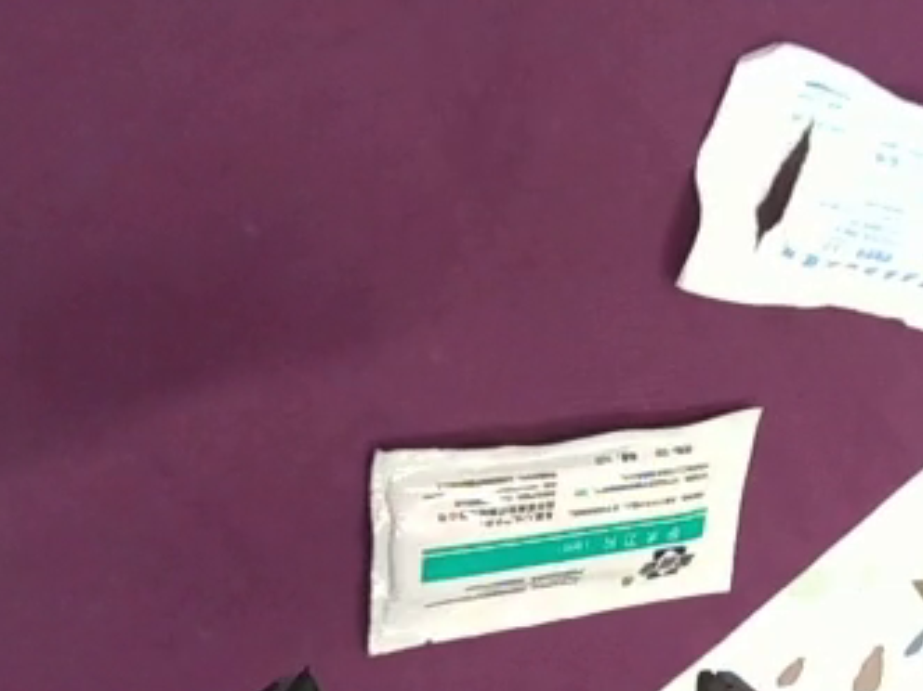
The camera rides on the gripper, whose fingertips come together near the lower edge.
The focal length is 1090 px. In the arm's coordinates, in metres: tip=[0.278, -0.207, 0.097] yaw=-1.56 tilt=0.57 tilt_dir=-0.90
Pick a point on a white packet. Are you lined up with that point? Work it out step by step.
White packet: at (492, 539)
Going straight down, the gripper lands at: (336, 452)
Error right in the picture ≈ 0.031 m
Error up in the picture ≈ -0.025 m
Picture right, in the arm's axes = (cos(yaw), sin(yaw)) = (cos(-1.56), sin(-1.56)) = (0.011, -1.000)
Picture up, in the arm's axes = (-sin(yaw), cos(yaw)) = (1.000, 0.011)
Move = error right · picture right + error up · picture up = 0.031 · (0.011, -1.000) + (-0.025) · (1.000, 0.011) = (-0.025, -0.031) m
Target = tip + move = (0.278, -0.207) + (-0.025, -0.031) = (0.253, -0.238) m
Length of the move = √((-0.025)² + (-0.031)²) = 0.040 m
Lined up (within 0.02 m)? 0.040 ≥ 0.02, so no
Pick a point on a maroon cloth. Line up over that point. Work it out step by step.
Maroon cloth: at (121, 179)
Going straight down, the gripper lands at: (336, 452)
Error right in the picture ≈ -0.030 m
Error up in the picture ≈ 0.055 m
Picture right, in the arm's axes = (cos(yaw), sin(yaw)) = (cos(-1.56), sin(-1.56)) = (0.011, -1.000)
Picture up, in the arm's axes = (-sin(yaw), cos(yaw)) = (1.000, 0.011)
Move = error right · picture right + error up · picture up = -0.030 · (0.011, -1.000) + 0.055 · (1.000, 0.011) = (0.055, 0.031) m
Target = tip + move = (0.278, -0.207) + (0.055, 0.031) = (0.333, -0.176) m
Length of the move = √(0.055² + 0.031²) = 0.063 m
Lined up before moving (within 0.02 m)? 0.063 ≥ 0.02, so no
